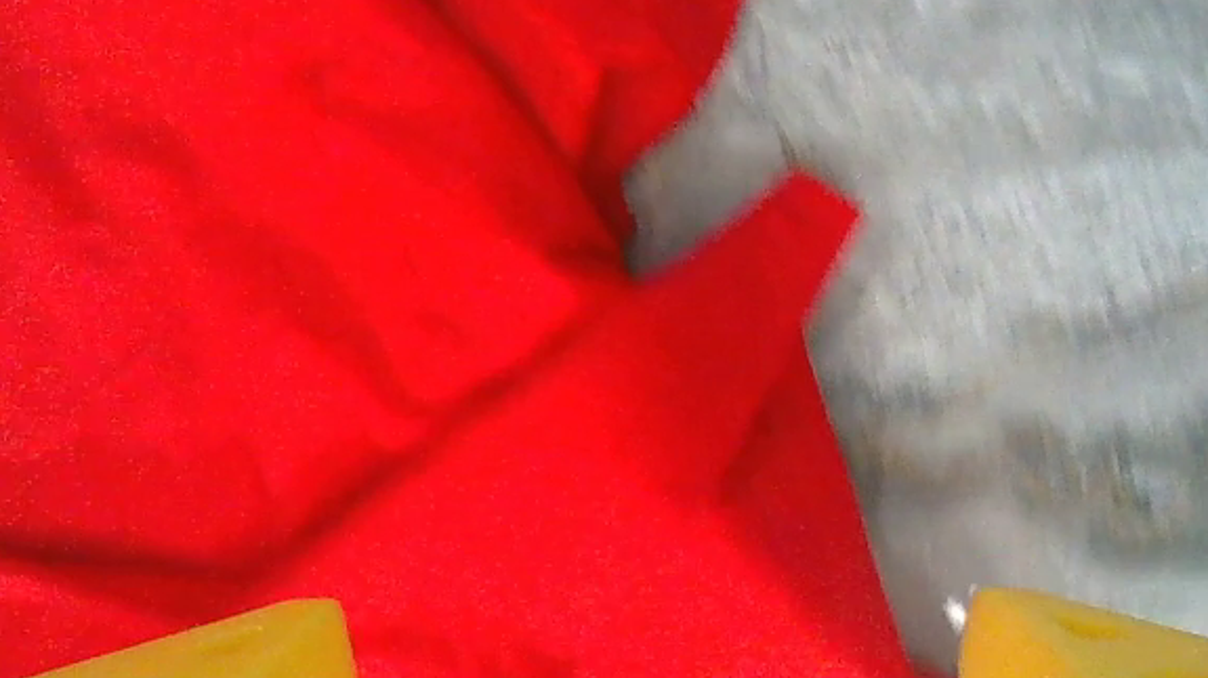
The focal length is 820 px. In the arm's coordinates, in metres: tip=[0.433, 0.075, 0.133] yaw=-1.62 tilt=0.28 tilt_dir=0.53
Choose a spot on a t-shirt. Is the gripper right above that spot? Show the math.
T-shirt: at (351, 280)
Where the gripper would land: (714, 412)
Offset right in the image ≈ -0.087 m
Offset up in the image ≈ 0.025 m
Image right, in the arm's axes = (cos(yaw), sin(yaw)) = (cos(-1.62), sin(-1.62)) = (-0.049, -0.999)
Image up, in the arm's axes = (-sin(yaw), cos(yaw)) = (0.999, -0.049)
Move = offset right * image right + offset up * image up = -0.087 * (-0.049, -0.999) + 0.025 * (0.999, -0.049) = (0.029, 0.086) m
New position = tip + move = (0.433, 0.075) + (0.029, 0.086) = (0.462, 0.161) m
Length of the move = sqrt(0.029^2 + 0.086^2) = 0.091 m
Lined up (within 0.02 m)? 0.091 >= 0.02, so no
